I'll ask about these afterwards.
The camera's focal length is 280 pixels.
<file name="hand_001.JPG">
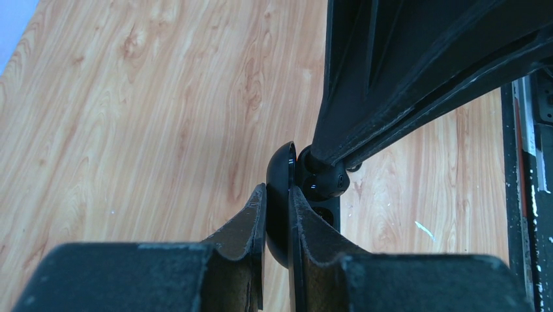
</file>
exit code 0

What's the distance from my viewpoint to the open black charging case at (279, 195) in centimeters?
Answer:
13.8 centimeters.
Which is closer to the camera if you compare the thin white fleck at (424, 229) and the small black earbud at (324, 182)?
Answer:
The small black earbud.
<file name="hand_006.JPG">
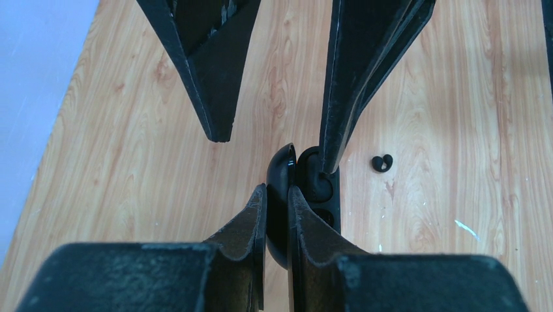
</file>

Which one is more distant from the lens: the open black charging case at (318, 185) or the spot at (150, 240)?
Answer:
The spot at (150, 240).
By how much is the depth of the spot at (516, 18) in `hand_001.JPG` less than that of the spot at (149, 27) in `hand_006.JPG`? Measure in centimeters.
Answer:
39.4 centimeters.
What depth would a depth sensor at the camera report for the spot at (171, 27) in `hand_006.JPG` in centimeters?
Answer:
9.2 centimeters.
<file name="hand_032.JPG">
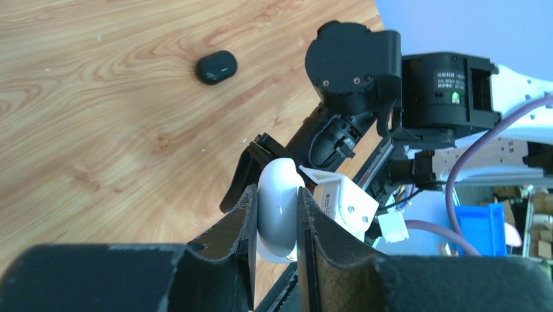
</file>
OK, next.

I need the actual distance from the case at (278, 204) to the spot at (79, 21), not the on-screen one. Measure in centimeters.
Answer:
32.7 centimeters.
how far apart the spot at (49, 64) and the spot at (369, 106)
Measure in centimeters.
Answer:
31.8 centimeters.
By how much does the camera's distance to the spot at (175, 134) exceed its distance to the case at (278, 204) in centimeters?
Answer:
22.9 centimeters.
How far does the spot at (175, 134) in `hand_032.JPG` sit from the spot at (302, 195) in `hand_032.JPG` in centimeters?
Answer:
28.3 centimeters.
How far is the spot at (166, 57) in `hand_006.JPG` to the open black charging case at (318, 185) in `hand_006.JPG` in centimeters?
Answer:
39.6 centimeters.
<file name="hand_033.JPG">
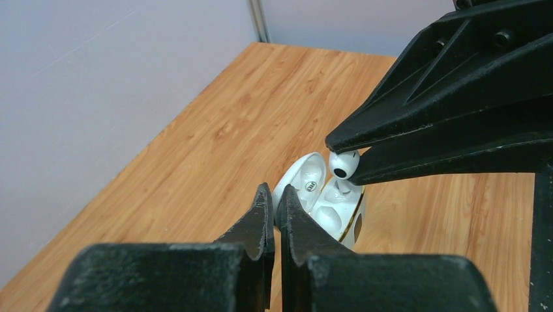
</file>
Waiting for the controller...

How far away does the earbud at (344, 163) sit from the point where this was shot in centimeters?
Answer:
13.5 centimeters.
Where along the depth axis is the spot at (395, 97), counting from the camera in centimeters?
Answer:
13.3 centimeters.
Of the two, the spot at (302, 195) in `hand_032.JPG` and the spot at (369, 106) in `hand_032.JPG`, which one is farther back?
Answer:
The spot at (369, 106) in `hand_032.JPG`.
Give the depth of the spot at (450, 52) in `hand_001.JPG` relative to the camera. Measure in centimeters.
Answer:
7.6 centimeters.
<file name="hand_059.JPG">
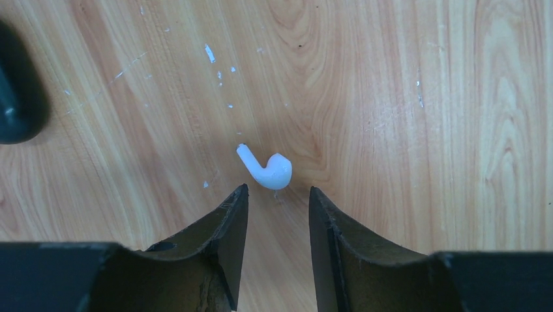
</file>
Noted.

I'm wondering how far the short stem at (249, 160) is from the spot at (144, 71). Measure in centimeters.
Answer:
7.0 centimeters.
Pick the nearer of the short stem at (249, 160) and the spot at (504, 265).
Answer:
The spot at (504, 265).
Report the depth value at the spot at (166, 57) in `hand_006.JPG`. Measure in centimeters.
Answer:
44.3 centimeters.
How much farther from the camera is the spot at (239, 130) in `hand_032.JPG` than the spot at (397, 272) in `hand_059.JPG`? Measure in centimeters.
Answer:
38.6 centimeters.
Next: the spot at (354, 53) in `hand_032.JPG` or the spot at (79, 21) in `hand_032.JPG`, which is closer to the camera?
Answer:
The spot at (354, 53) in `hand_032.JPG`.
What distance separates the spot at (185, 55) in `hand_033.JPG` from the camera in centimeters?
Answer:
66.9 centimeters.
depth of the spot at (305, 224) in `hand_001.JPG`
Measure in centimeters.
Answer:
9.3 centimeters.
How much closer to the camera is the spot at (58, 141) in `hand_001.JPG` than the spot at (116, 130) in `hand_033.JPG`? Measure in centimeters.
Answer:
21.3 centimeters.
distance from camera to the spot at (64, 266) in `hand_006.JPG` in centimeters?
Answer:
3.3 centimeters.
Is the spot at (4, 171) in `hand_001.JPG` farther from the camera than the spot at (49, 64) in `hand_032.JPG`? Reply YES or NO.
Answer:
YES.
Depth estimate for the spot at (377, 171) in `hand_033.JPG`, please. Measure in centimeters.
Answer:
13.2 centimeters.
